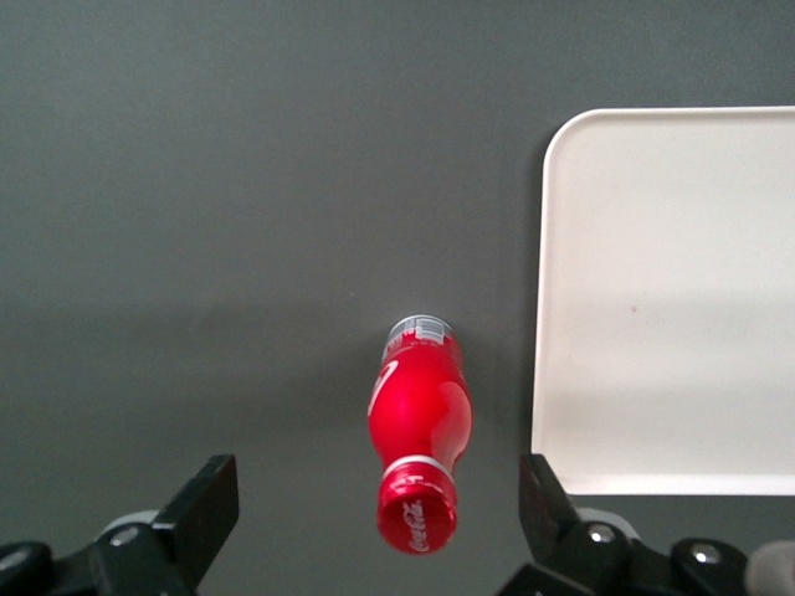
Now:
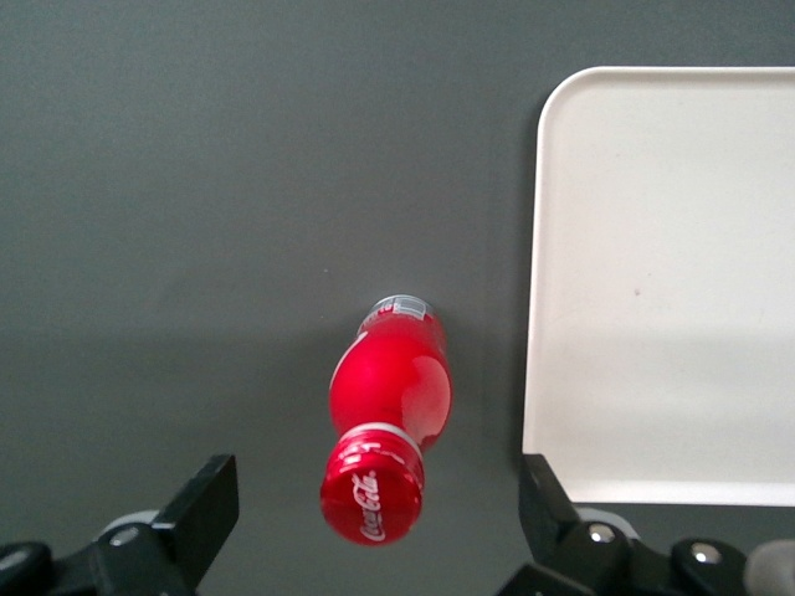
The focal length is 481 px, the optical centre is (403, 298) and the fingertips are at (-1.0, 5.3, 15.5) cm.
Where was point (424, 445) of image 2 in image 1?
[453, 467]
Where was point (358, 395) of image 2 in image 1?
[397, 428]
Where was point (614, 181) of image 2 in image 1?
[613, 211]
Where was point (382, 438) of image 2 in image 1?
[423, 470]
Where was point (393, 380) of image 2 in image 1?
[425, 412]
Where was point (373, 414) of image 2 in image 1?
[412, 446]
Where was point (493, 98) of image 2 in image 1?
[502, 136]
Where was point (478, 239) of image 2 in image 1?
[490, 263]
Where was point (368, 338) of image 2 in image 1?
[399, 369]
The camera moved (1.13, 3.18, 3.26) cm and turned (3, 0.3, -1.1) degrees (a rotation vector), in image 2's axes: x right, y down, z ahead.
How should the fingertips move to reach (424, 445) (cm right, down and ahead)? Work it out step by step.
Same point in image 1: (453, 467)
Lens distortion: small
With the camera's turn undone = (453, 467) rotated by (-3, -0.3, 1.1) degrees = (448, 497)
Disparity in y = 497 - 445 = 52 px
Pixels from centre = 497 - 298 = 199 px
Depth = (focal length × move down - pixels from centre × move ahead) / disparity = (481 × 3.18 - 199 × 3.26) / 52 = (1529.58 - 648.74) / 52 = 880.84 / 52 = 16.9 cm
Right of the camera = (x - centre x) × depth / focal length = (424 - 403) × 16.9 / 481 = 0.7 cm
Down from the camera = (y - centre y) × depth / focal length = (445 - 298) × 16.9 / 481 = 5.2 cm
From the fingertips = (right, down, depth) - fingertips = (0.7, 5.2, 16.9) - (-1.0, 5.3, 15.5) = (1.7, -0.1, 1.4) cm
Between the fingers? maybe
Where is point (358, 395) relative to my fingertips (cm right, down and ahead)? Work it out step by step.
Same point in image 1: (397, 428)
Lens distortion: small
With the camera's turn undone = (397, 428) rotated by (-3, -0.3, 1.1) degrees = (392, 455)
Disparity in y = 455 - 395 = 60 px
Pixels from centre = 455 - 298 = 157 px
Depth = (focal length × move down - pixels from centre × move ahead) / disparity = (481 × 3.18 - 157 × 3.26) / 60 = (1529.58 - 511.82) / 60 = 1017.76 / 60 = 17.0 cm
Right of the camera = (x - centre x) × depth / focal length = (358 - 403) × 17.0 / 481 = -1.6 cm
Down from the camera = (y - centre y) × depth / focal length = (395 - 298) × 17.0 / 481 = 3.4 cm
From the fingertips = (right, down, depth) - fingertips = (-1.6, 3.4, 17.0) - (-1.0, 5.3, 15.5) = (-0.6, -1.9, 1.5) cm
Between the fingers? no
